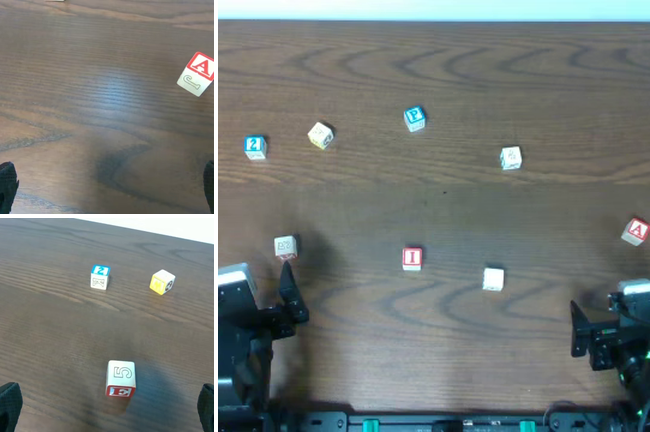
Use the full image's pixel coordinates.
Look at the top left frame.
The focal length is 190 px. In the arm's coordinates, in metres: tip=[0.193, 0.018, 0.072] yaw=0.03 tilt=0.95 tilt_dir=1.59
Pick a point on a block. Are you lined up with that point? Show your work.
Block: pixel (200, 72)
Where the gripper would land if lowered vertically: (105, 194)
Offset right in the image: about 0.094 m
Offset up in the image: about 0.111 m
Image right, in the arm's axes = (cos(yaw), sin(yaw)) = (cos(0.03), sin(0.03)) = (1.000, 0.030)
Image up, in the arm's axes = (-sin(yaw), cos(yaw)) = (-0.030, 1.000)
Move = offset right * image right + offset up * image up = 0.094 * (1.000, 0.030) + 0.111 * (-0.030, 1.000) = (0.091, 0.114) m
Target = tip + move = (0.193, 0.018) + (0.091, 0.114) = (0.284, 0.132) m
Length of the move = sqrt(0.091^2 + 0.114^2) = 0.146 m
Lined up (within 0.02 m)? 0.146 >= 0.02, so no
